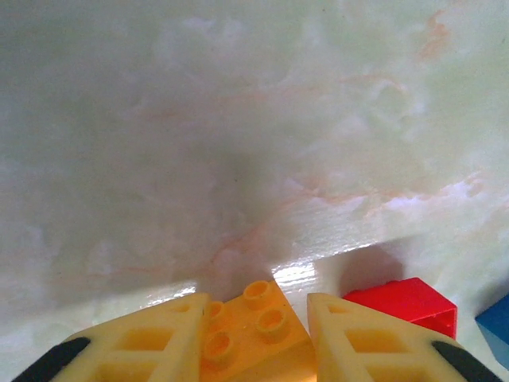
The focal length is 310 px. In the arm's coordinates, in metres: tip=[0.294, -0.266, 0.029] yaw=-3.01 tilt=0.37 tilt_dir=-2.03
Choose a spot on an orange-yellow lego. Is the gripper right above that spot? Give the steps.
Orange-yellow lego: at (254, 338)
Spot straight below the gripper: (258, 288)
Offset right in the picture ≈ -0.003 m
Offset up in the picture ≈ -0.008 m
Picture right, in the arm's axes = (cos(yaw), sin(yaw)) = (cos(-3.01), sin(-3.01)) = (-0.991, -0.131)
Picture up, in the arm's axes = (-sin(yaw), cos(yaw)) = (0.131, -0.991)
Move = offset right × picture right + offset up × picture up = -0.003 × (-0.991, -0.131) + (-0.008) × (0.131, -0.991) = (0.002, 0.008) m
Goal = tip + move = (0.294, -0.266) + (0.002, 0.008) = (0.296, -0.258) m
Distance to move = √(0.002² + 0.008²) = 0.008 m
Lined up (within 0.02 m)? 0.008 < 0.02, so yes
